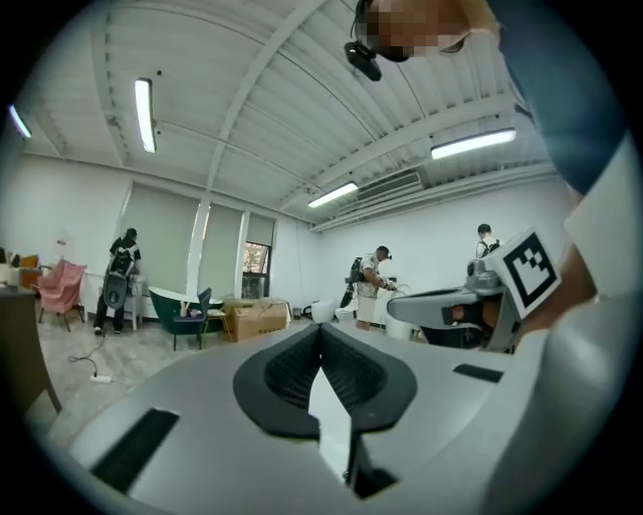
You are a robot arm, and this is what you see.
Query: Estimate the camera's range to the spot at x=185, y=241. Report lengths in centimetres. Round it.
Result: 234
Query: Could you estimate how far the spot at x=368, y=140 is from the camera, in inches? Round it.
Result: 67
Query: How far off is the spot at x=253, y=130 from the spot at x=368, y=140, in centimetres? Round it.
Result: 151
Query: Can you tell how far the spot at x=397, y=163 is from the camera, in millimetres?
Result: 2036
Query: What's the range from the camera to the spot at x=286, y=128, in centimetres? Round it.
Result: 155
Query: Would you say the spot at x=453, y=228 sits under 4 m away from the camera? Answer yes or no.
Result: Yes
